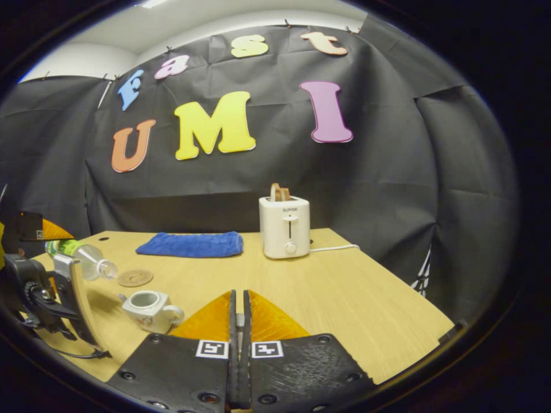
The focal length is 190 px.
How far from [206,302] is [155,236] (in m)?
0.466

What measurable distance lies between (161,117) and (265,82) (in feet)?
1.742

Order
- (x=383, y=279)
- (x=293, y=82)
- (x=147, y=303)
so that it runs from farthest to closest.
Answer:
(x=293, y=82) > (x=383, y=279) > (x=147, y=303)

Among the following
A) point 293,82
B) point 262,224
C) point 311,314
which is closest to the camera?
point 311,314

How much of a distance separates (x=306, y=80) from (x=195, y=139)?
1.824ft

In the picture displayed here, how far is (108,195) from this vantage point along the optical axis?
68.8 centimetres

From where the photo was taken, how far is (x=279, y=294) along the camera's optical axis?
0.968 ft

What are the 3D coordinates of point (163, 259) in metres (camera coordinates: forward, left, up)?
(0.423, 0.308, -0.171)

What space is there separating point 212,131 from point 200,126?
0.217 feet

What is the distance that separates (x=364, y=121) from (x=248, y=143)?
1.540 feet

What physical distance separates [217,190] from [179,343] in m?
0.662

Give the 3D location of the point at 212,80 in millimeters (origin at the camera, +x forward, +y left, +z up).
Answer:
(634, 263, 696)

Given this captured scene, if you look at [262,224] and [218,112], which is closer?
[262,224]

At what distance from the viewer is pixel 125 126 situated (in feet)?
2.231

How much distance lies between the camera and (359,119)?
1.879ft

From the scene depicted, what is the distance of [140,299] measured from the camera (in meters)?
0.167

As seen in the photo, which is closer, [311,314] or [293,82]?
[311,314]

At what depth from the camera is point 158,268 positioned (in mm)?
369

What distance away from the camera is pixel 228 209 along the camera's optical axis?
0.682m

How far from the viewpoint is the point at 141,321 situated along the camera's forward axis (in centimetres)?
13.6

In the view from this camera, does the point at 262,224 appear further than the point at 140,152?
No

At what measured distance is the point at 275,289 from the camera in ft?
1.027

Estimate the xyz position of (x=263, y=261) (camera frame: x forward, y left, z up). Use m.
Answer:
(0.446, 0.028, -0.160)
